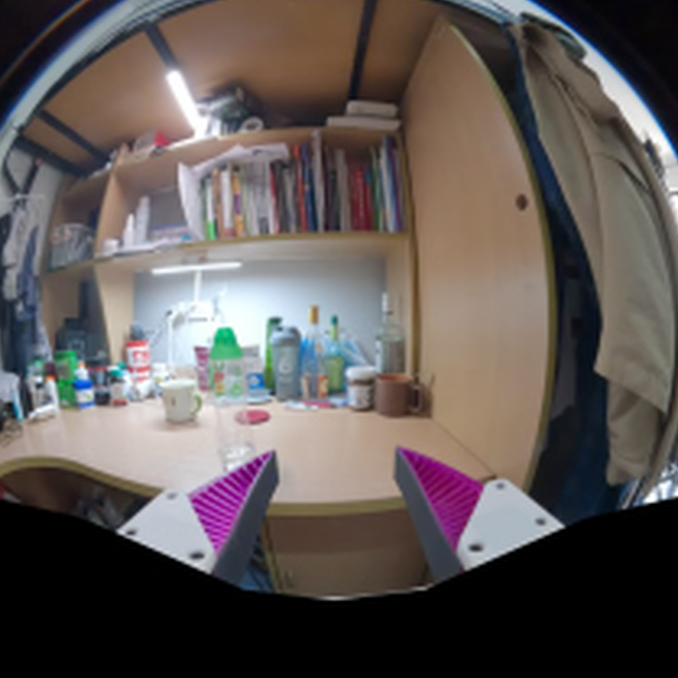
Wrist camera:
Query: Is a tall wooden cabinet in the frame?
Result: Yes
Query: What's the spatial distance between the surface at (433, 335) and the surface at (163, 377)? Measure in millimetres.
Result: Approx. 795 mm
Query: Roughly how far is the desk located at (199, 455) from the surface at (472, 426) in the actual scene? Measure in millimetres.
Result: Approx. 497 mm
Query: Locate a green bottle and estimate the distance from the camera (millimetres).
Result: (228, 361), 385 mm
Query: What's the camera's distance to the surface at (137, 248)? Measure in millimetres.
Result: Approx. 569 mm
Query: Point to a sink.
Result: I can't tell, because I don't see any sink.
